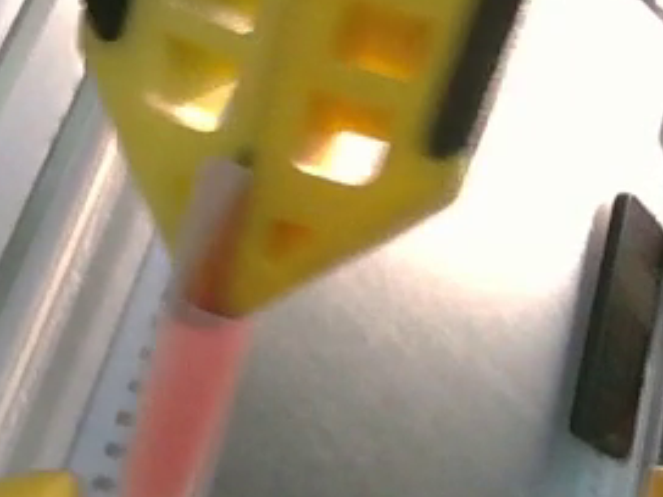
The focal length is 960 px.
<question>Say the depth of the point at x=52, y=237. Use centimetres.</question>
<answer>Close to 30.5 centimetres.</answer>
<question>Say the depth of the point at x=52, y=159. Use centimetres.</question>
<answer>Close to 30.4 centimetres.</answer>
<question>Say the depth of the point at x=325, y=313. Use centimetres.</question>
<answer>Close to 41.0 centimetres.</answer>
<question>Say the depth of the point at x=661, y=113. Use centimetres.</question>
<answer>Close to 69.5 centimetres.</answer>
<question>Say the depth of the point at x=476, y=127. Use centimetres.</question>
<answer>Close to 10.7 centimetres.</answer>
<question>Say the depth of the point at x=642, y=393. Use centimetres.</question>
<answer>Close to 64.5 centimetres.</answer>
